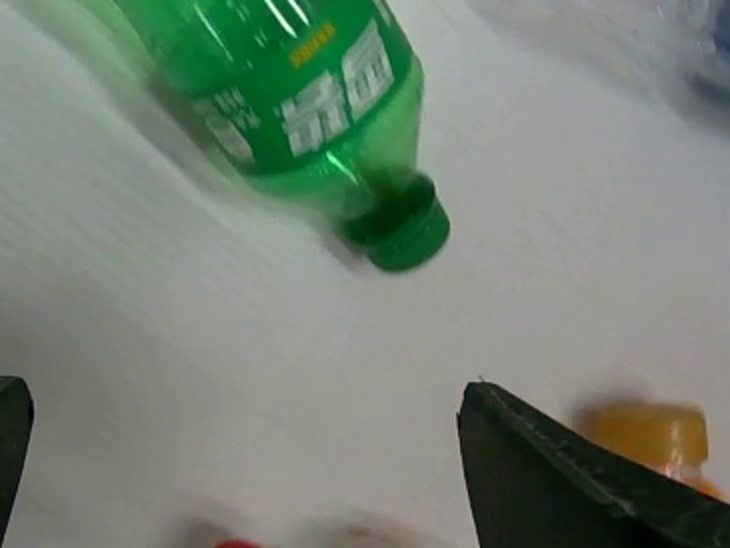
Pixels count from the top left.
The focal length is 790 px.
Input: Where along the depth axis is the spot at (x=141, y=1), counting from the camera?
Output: That's 0.185 m.
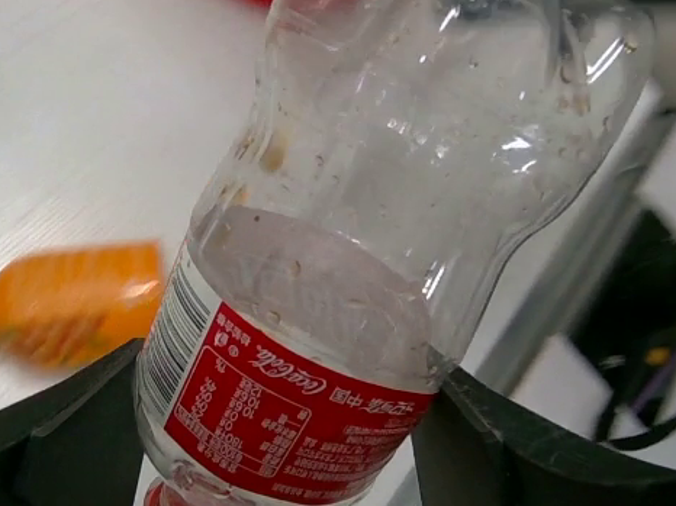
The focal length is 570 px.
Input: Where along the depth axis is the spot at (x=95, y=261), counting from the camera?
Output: That's 0.271 m.
